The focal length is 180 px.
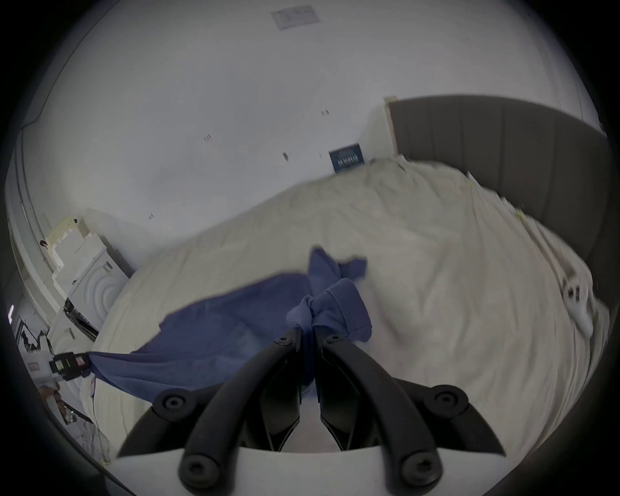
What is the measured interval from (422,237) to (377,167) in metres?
0.53

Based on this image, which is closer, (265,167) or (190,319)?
(190,319)

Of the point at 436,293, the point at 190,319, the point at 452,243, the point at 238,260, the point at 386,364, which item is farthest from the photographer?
the point at 238,260

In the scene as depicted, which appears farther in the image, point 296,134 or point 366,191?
point 296,134

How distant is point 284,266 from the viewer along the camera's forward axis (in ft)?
1.44

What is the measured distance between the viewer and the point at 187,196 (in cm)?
89.8

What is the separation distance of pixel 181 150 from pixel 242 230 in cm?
63.3

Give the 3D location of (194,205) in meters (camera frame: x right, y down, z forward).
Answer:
(-0.693, -0.256, 0.938)

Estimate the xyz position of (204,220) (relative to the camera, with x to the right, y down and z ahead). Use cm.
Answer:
(-65.0, -17.1, 100.3)

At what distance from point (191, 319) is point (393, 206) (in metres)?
0.61

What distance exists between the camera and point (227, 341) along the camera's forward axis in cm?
30.2

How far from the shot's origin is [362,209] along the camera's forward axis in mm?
505

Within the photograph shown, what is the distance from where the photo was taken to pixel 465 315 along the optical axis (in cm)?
20.0

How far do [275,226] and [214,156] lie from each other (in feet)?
1.96

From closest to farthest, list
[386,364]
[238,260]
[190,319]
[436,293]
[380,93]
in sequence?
[386,364]
[436,293]
[190,319]
[238,260]
[380,93]

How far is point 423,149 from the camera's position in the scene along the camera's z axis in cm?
58.1

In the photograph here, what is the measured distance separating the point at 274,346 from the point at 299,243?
0.41 meters

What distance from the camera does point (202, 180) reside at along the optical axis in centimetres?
86.9

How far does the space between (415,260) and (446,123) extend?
50.0cm

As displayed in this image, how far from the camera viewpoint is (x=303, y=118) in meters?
0.77

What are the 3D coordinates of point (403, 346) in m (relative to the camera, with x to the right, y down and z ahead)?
(0.133, 0.140, 0.216)

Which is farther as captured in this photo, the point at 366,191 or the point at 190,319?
the point at 366,191

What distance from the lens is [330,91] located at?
700mm
